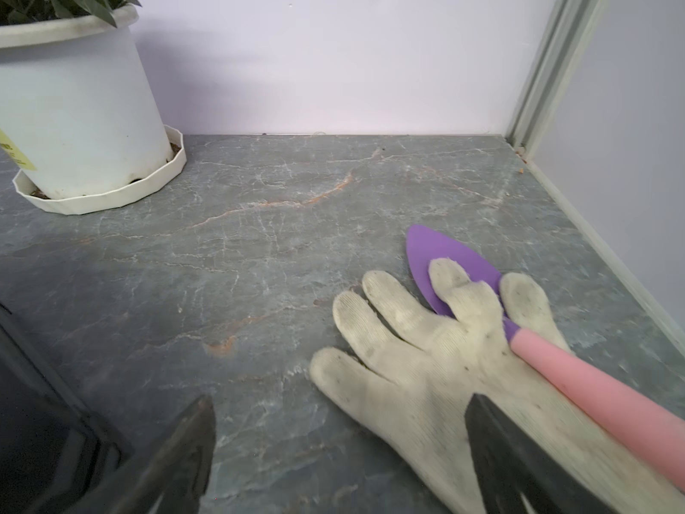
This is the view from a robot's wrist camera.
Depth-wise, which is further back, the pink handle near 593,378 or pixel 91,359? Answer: Pixel 91,359
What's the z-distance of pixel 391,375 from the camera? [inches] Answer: 6.6 in
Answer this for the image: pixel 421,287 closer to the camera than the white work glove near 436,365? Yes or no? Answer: No
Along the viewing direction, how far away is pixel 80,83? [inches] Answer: 8.8 in
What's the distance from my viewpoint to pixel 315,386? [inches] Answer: 7.0 in
